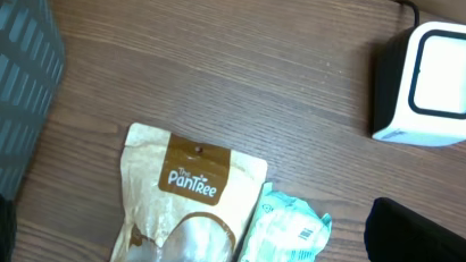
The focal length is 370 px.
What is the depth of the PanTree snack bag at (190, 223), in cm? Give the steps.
Real size ≈ 12.2 cm
Edge pixels: (124, 206), (240, 237)
Apparent size = √((240 − 124)² + (237 − 206)²) = 120 px
Distance from the camera = focal length × real size ÷ apparent size = 370 × 12.2 ÷ 120 = 37.6 cm
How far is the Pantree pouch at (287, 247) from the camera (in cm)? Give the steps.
Real size ≈ 7.3 cm
Edge pixels: (247, 234), (314, 257)
Apparent size = √((314 − 247)² + (257 − 234)²) = 71 px
Distance from the camera = focal length × real size ÷ apparent size = 370 × 7.3 ÷ 71 = 38.0 cm
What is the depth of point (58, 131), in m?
0.402
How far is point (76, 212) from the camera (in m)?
0.386
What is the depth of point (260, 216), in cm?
37.5
